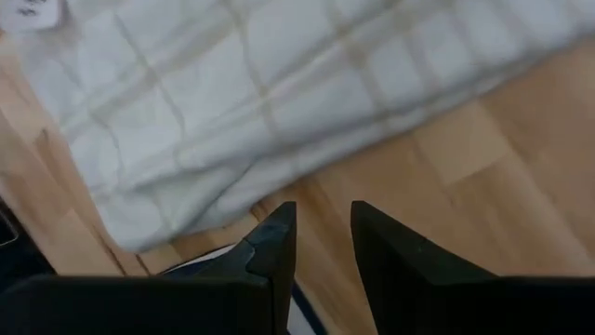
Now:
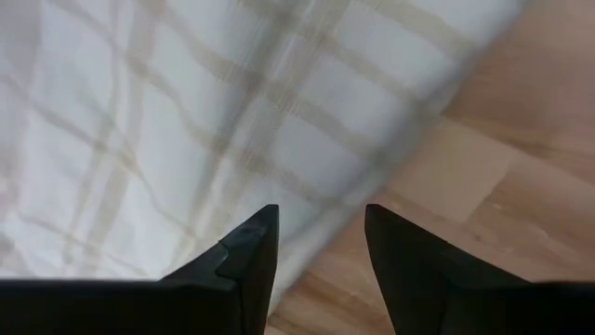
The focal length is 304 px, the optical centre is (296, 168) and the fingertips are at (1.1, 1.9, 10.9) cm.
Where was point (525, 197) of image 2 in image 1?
[497, 186]
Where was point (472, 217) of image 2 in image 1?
[455, 185]
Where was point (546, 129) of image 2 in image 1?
[540, 140]
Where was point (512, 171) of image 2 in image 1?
[498, 163]
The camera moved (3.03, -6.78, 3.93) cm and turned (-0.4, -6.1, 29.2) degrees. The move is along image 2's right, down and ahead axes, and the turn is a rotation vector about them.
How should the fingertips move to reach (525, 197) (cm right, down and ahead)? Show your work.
Match in image 1: (497, 186)
Lens distortion: small
Corrected for the turn = (497, 186) rotated by (0.4, 6.1, -29.2) degrees = (527, 68)
Parallax in y = 68 - 197 = -129 px
Pixels from centre = 68 - 168 = -100 px
Depth = (focal length * move down - pixels from centre * move ahead) / parallax = (304 * (-6.78) - (-100) * 3.93) / (-129) = (-2061.12 - (-393)) / (-129) = -1668.12 / (-129) = 12.9 cm
Right of the camera ≈ 9.9 cm
Down from the camera ≈ 1.3 cm
Offset = (right, down, depth) - fingertips = (9.9, 1.3, 12.9) - (1.1, 1.9, 10.9) = (8.8, -0.6, 2.0) cm
Between the fingers? no
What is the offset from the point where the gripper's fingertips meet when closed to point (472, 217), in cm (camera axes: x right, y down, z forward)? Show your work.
Match in image 1: (455, 185)
Lens distortion: small
Corrected for the turn = (455, 185) rotated by (0.4, 6.1, -29.2) degrees = (484, 91)
Parallax in y = 91 - 217 = -126 px
Pixels from centre = 91 - 168 = -77 px
Depth = (focal length * move down - pixels from centre * move ahead) / parallax = (304 * (-6.78) - (-77) * 3.93) / (-126) = (-2061.12 - (-302.61)) / (-126) = -1758.51 / (-126) = 14.0 cm
Right of the camera = (x - centre x) * depth / focal length = (472 - 296) * 14.0 / 304 = 8.1 cm
Down from the camera = (y - centre y) * depth / focal length = (217 - 168) * 14.0 / 304 = 2.3 cm
Offset = (right, down, depth) - fingertips = (8.1, 2.3, 14.0) - (1.1, 1.9, 10.9) = (7.0, 0.4, 3.1) cm
Between the fingers? no
